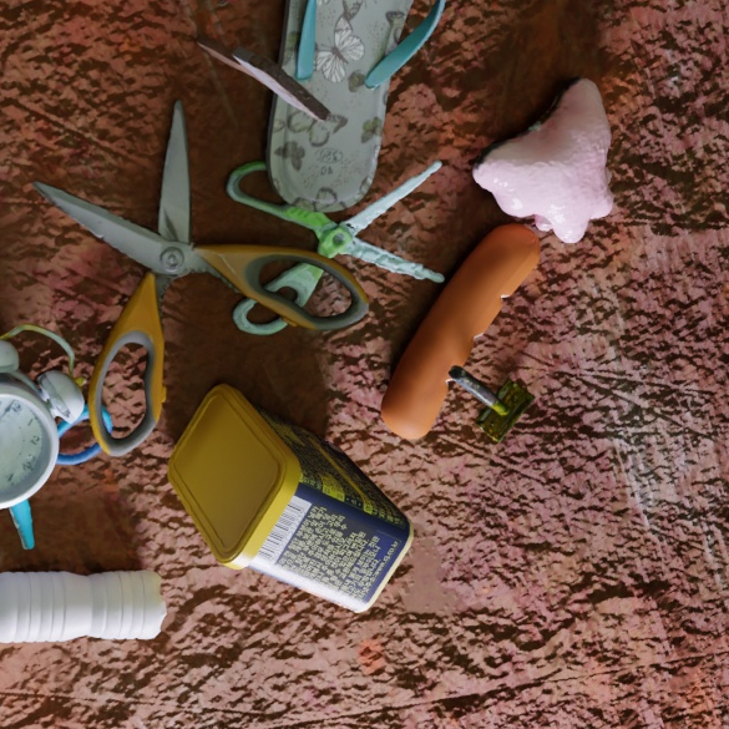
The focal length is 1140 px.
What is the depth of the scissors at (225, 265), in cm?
71.1
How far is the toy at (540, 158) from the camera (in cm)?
75.1
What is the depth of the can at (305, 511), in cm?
71.9
